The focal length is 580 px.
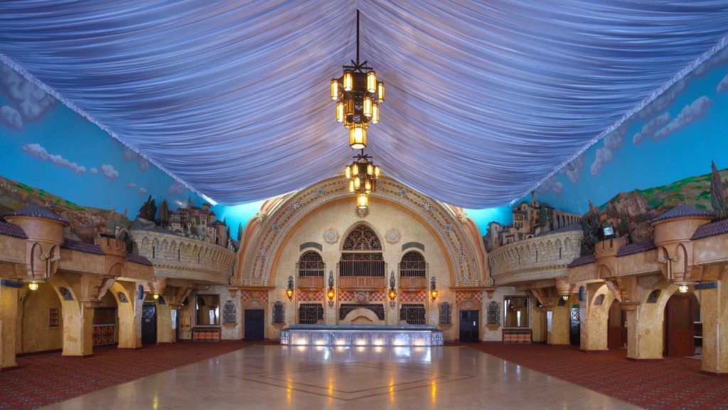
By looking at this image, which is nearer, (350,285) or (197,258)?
(197,258)

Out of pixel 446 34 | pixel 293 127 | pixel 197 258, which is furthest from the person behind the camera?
pixel 197 258

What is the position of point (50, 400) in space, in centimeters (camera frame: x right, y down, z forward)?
(-498, 310, 920)

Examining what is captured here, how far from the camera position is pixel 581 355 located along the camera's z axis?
58.0 feet

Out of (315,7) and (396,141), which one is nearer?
(315,7)

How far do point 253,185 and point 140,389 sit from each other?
814 cm

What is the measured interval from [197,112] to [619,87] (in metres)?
7.67

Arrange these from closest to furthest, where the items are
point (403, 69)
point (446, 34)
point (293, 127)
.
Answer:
point (446, 34)
point (403, 69)
point (293, 127)

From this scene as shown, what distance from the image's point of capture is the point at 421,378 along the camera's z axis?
486 inches

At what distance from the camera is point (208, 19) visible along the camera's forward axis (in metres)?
8.12

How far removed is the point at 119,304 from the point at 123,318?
0.52 metres

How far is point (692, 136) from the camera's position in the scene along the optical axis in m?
10.8

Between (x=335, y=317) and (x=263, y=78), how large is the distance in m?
16.7

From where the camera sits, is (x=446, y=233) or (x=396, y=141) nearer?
(x=396, y=141)

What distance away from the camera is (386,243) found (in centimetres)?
2616

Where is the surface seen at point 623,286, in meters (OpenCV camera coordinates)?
(7.03, 2.21, 15.73)

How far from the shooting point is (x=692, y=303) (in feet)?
64.4

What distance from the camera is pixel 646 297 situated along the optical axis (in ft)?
50.4

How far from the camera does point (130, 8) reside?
732 centimetres

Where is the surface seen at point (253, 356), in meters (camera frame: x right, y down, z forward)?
(-3.28, 4.50, 17.17)

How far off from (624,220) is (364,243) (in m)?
13.3

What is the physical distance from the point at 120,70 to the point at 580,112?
26.2 feet

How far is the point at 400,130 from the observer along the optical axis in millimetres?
14727
